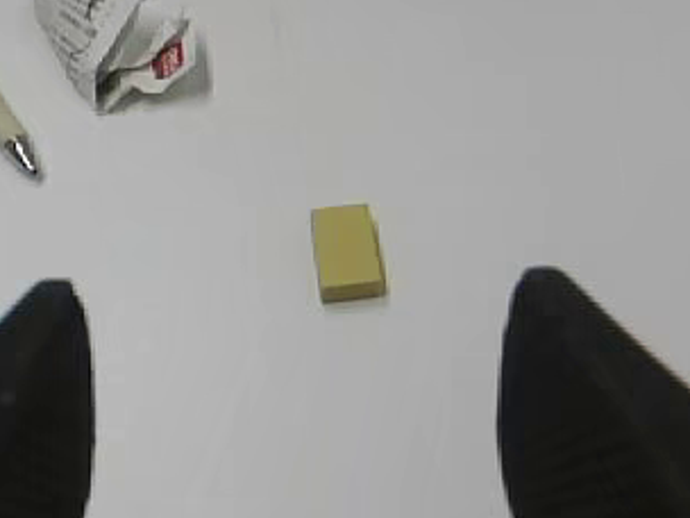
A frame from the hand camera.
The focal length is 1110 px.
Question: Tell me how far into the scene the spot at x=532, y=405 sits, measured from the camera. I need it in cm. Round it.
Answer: Approx. 11 cm.

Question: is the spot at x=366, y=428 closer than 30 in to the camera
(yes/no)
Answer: Yes.

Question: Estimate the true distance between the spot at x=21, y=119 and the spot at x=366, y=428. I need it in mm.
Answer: Approx. 179 mm.

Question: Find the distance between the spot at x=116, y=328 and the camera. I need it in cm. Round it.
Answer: Approx. 38 cm.

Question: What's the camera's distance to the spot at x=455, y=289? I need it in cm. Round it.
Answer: Approx. 38 cm.

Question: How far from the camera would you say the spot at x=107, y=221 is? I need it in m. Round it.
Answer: Approx. 0.40 m.

